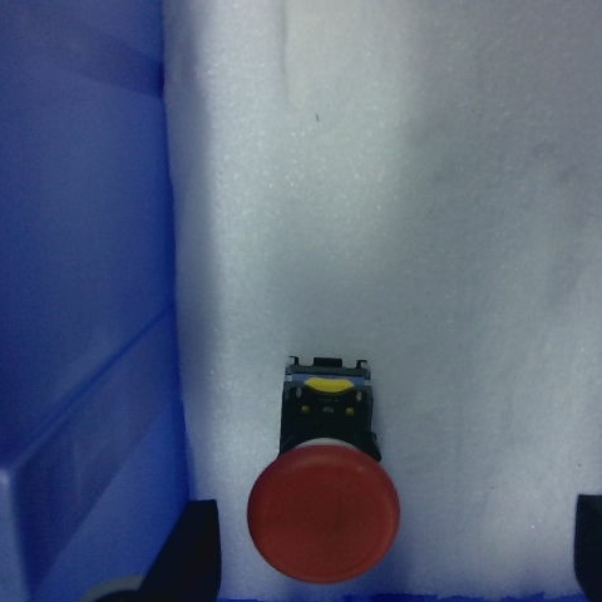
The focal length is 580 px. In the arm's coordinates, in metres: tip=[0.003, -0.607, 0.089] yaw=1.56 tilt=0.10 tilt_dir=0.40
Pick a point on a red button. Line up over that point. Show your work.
Red button: at (322, 514)
Spot straight below the gripper: (392, 511)
Gap right in the image ≈ -0.019 m
Gap up in the image ≈ 0.008 m
Image right, in the arm's axes = (cos(yaw), sin(yaw)) = (cos(1.56), sin(1.56)) = (0.011, 1.000)
Image up, in the arm's axes = (-sin(yaw), cos(yaw)) = (-1.000, 0.011)
Move = gap right × image right + gap up × image up = -0.019 × (0.011, 1.000) + 0.008 × (-1.000, 0.011) = (-0.008, -0.019) m
Target = tip + move = (0.003, -0.607) + (-0.008, -0.019) = (-0.005, -0.626) m
Length of the move = √((-0.008)² + (-0.019)²) = 0.021 m
Lined up already (within 0.02 m)? 0.021 ≥ 0.02, so no
